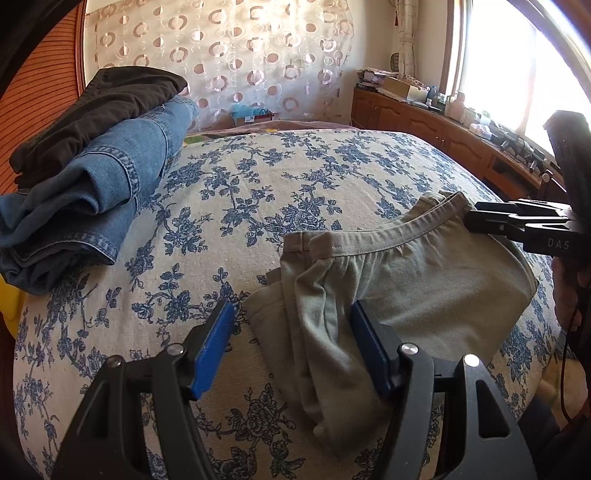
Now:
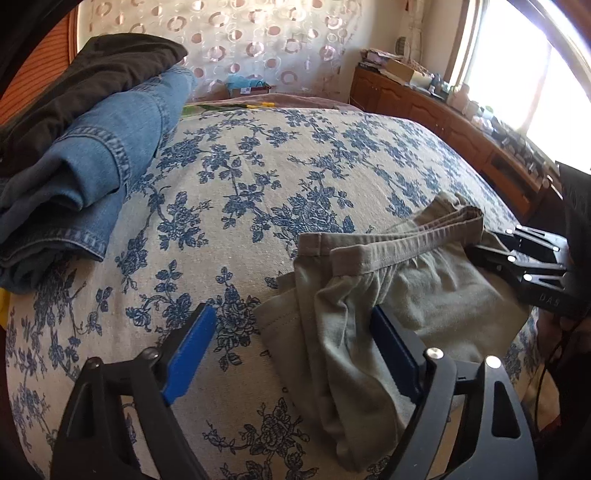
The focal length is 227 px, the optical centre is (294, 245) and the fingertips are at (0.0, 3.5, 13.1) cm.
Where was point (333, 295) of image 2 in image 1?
[309, 278]
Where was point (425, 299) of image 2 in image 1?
[411, 286]
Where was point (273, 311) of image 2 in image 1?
[260, 300]
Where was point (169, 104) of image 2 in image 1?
[172, 130]
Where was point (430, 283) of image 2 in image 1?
[416, 270]
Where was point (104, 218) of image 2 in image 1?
[116, 227]
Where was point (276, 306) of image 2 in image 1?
[263, 296]
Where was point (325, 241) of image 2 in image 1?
[306, 238]
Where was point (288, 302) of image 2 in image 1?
[274, 292]
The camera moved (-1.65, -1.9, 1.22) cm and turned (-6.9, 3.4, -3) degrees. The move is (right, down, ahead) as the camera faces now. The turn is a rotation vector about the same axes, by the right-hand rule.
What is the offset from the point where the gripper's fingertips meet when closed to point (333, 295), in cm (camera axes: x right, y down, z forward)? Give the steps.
In image 1: (309, 278)
Lens distortion: small
Without the rotation = (309, 278) rotated by (6.9, -3.4, 3) degrees = (294, 251)
Parallax in y = 251 - 295 = -44 px
Pixels from centre = 251 - 245 = 6 px
Depth = (focal length × move down - pixels from centre × move ahead) / parallax = (227 × (-1.9) - 6 × 1.22) / (-44) = (-431.3 - 7.32) / (-44) = -438.62 / (-44) = 10.0 cm
Right of the camera = (x - centre x) × depth / focal length = (333 - 294) × 10.0 / 227 = 1.7 cm
Down from the camera = (y - centre y) × depth / focal length = (295 - 245) × 10.0 / 227 = 2.2 cm
Offset = (right, down, depth) - fingertips = (1.7, 2.2, 10.0) - (0.0, 3.5, 13.1) = (1.7, -1.3, -3.1) cm
Between the fingers? no
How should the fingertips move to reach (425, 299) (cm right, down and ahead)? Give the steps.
In image 1: (411, 286)
Lens distortion: too large to triangulate
Depth by eye ≈ 11.9 cm
Right of the camera ≈ 8.0 cm
Down from the camera ≈ 3.3 cm
Offset = (right, down, depth) - fingertips = (8.0, 3.3, 11.9) - (0.0, 3.5, 13.1) = (8.0, -0.2, -1.2) cm
Between the fingers? no
